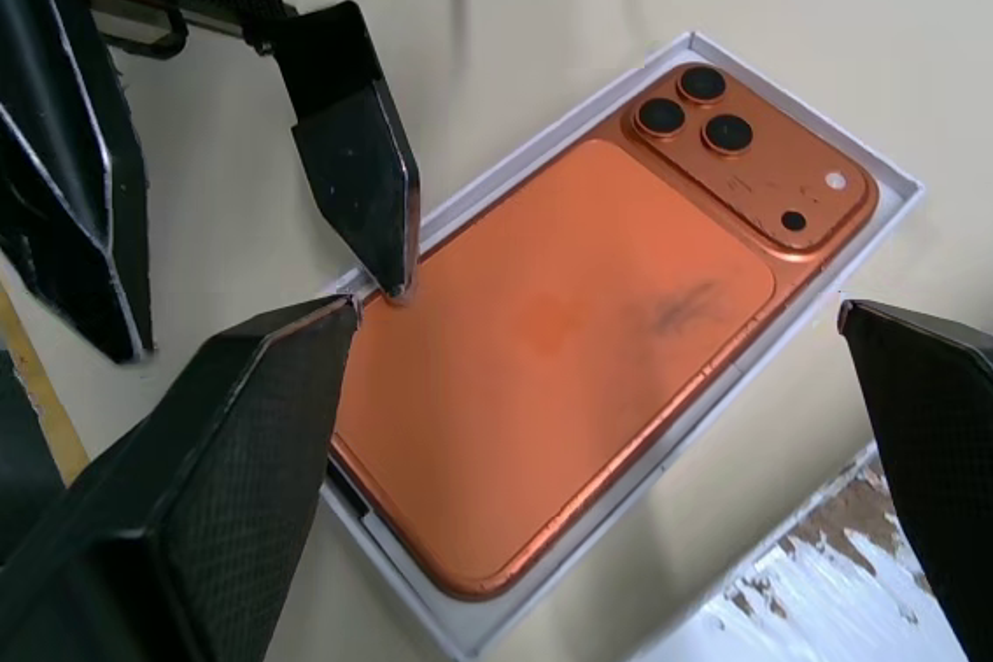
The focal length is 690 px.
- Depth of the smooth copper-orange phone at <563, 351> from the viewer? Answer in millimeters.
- 166 mm
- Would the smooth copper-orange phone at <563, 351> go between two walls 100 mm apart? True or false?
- true
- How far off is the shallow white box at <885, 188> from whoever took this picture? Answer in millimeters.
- 216 mm
